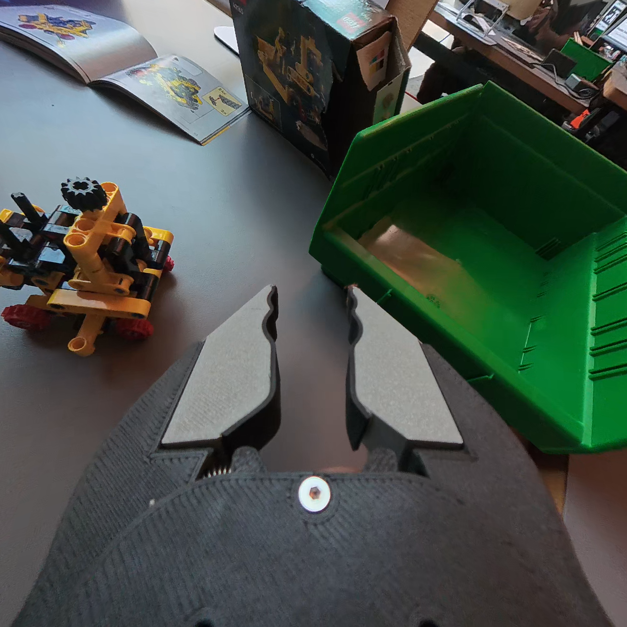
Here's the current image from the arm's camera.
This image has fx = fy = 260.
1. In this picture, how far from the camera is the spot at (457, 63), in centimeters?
Looks like 122.4 cm.
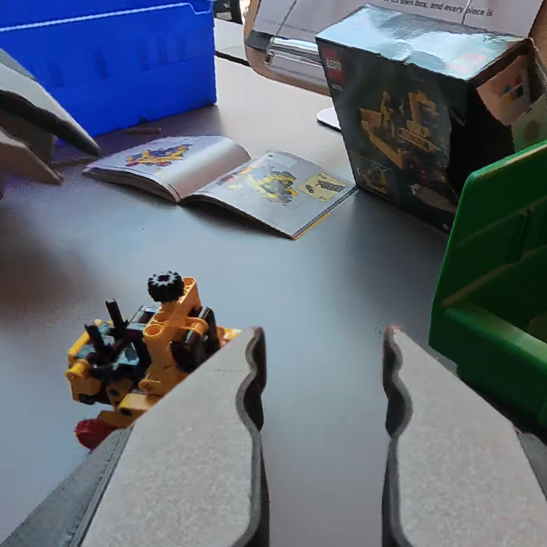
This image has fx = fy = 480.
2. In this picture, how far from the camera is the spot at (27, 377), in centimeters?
Looks like 26.8 cm.
